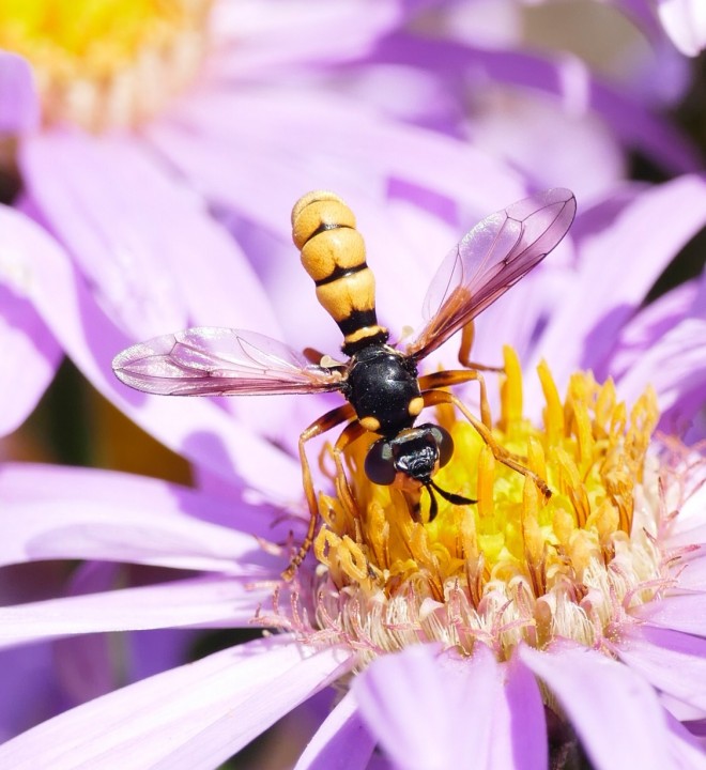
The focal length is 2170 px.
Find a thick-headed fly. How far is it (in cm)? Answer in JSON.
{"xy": [366, 345], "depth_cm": 6.9}
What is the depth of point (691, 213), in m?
0.076
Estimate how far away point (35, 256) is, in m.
0.072
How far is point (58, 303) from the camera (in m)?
0.071
